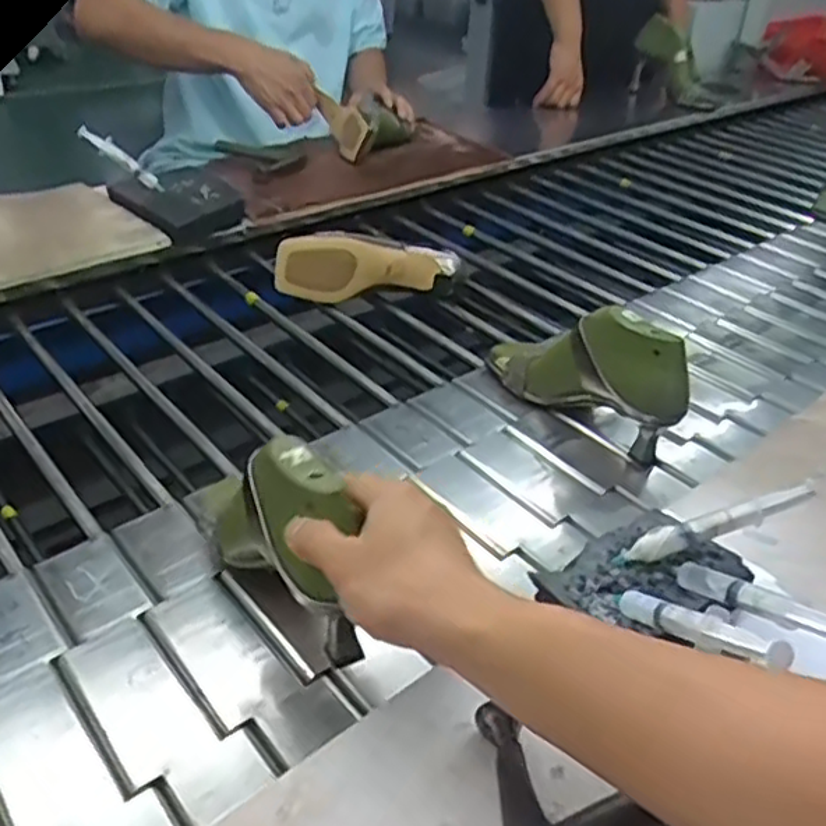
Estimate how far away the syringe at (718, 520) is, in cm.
54.0
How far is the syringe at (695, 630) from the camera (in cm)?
44.8
